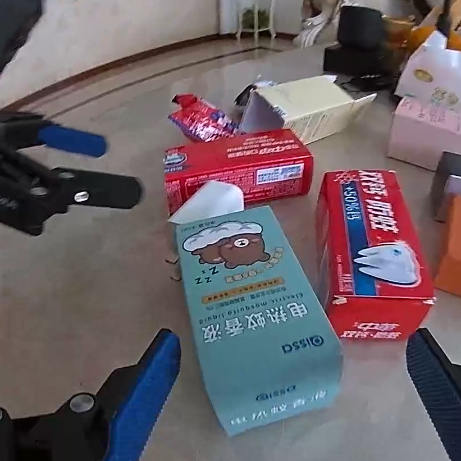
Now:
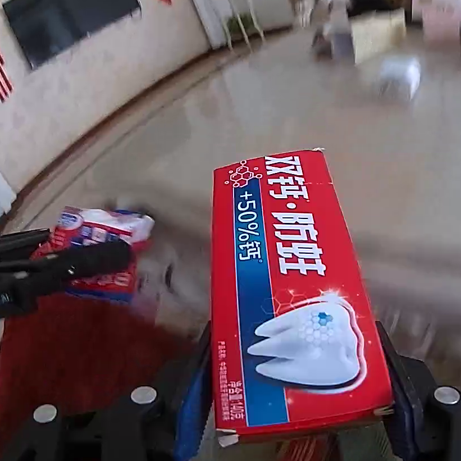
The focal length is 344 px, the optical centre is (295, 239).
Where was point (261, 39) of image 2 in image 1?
[271, 40]
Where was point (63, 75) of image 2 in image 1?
[65, 14]
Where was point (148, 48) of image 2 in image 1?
[157, 13]
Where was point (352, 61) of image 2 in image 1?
hidden
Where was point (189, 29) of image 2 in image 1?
[204, 7]
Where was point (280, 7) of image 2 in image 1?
[296, 15]
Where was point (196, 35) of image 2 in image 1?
[208, 16]
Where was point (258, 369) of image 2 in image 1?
moved
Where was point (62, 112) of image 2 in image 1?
[51, 52]
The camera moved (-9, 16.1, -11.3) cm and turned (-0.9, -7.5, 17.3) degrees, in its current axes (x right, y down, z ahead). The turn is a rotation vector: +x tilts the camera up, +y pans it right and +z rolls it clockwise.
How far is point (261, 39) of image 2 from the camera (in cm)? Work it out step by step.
Match in image 1: (271, 40)
Lens distortion: too large to triangulate
Depth ≈ 327.3 cm
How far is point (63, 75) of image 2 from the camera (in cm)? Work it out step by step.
Match in image 1: (65, 14)
Lens distortion: too large to triangulate
Depth ≈ 229.0 cm
